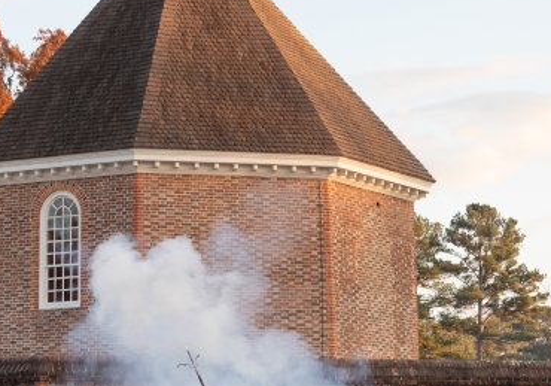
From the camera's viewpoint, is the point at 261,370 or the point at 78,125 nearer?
the point at 261,370

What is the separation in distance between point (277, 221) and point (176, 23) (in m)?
5.60

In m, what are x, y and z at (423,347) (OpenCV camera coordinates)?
(6.32, 6.64, 62.94)

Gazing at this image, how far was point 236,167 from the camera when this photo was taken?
28.4 metres

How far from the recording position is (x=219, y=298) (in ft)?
90.9

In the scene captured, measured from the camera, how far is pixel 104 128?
2873 cm

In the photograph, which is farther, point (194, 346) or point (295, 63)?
point (295, 63)

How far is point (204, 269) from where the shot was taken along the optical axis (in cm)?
2782

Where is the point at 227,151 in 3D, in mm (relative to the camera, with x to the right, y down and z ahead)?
(-936, -804, 28185)

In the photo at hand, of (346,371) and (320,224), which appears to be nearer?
(346,371)

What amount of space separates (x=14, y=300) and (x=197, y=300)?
4.46 meters

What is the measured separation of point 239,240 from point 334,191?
7.33ft

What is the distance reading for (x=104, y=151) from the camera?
2811 cm

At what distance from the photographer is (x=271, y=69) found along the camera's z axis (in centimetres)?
3093

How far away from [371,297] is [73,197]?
6360 mm

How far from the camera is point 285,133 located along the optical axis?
29003mm

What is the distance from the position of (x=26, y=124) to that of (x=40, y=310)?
411 cm

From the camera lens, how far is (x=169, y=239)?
2774cm

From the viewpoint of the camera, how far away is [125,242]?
91.0 ft

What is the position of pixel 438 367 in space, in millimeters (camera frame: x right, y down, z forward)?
(2717, 2914, 24583)

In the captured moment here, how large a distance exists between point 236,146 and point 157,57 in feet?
10.8
